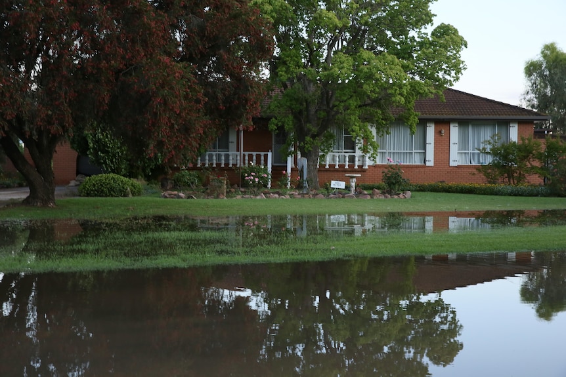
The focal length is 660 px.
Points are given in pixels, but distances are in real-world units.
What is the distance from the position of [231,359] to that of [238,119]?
1243 cm

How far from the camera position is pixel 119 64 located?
44.1 ft

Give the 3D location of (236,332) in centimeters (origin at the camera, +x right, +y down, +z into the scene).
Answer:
(-40, 124, 561)

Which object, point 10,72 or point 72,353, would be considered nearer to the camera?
point 72,353

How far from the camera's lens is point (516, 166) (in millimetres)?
27609

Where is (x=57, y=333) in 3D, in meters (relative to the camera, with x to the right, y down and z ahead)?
(-1.90, 1.23, 5.53)

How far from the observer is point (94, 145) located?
1027 inches

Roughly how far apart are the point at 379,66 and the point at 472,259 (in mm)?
13981

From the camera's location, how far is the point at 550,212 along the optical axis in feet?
60.3

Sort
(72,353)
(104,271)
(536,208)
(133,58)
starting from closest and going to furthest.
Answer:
1. (72,353)
2. (104,271)
3. (133,58)
4. (536,208)

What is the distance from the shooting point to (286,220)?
15.4 m

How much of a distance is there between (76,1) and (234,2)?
4018 millimetres

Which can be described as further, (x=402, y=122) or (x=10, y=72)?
(x=402, y=122)

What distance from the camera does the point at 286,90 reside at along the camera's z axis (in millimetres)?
24484

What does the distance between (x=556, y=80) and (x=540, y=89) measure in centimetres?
176

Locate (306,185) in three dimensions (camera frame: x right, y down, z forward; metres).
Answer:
(0.92, -0.13, 25.12)

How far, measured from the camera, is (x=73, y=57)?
13.5 m

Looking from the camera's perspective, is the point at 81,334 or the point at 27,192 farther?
the point at 27,192

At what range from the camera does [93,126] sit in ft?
56.9

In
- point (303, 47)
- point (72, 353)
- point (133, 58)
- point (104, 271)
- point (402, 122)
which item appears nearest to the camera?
point (72, 353)

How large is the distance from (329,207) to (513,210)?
5.46 meters

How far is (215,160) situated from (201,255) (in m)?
20.3

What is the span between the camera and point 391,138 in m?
31.7
